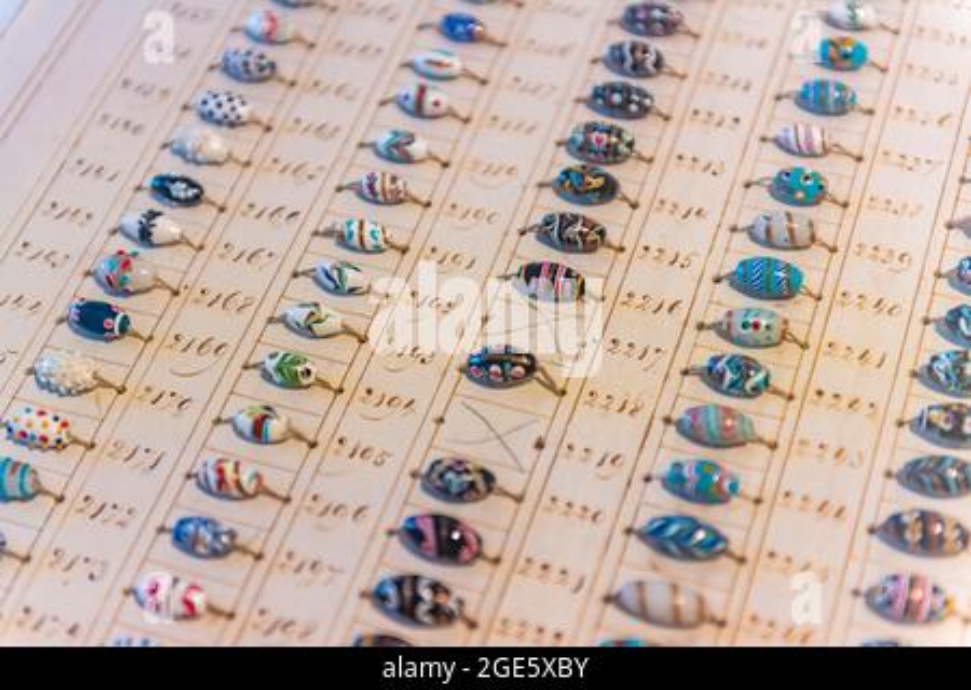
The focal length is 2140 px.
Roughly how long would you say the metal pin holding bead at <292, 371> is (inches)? 0.8
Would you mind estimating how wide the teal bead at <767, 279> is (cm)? 0.9
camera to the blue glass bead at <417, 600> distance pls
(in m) 0.430
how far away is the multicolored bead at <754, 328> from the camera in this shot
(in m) 0.464
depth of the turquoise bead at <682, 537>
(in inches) 17.1
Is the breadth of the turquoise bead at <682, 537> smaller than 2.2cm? yes
